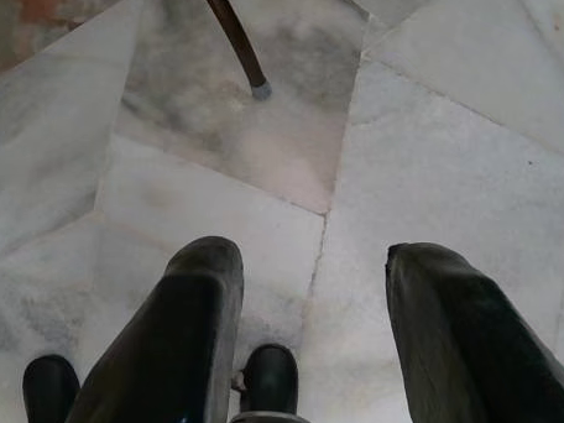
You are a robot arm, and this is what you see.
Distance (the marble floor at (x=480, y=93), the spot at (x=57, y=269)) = 24.3 in
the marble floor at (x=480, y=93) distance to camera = 26.9 in
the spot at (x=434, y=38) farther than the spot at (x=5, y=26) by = 11.5 in
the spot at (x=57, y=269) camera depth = 25.8 in
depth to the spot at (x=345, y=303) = 25.5 in
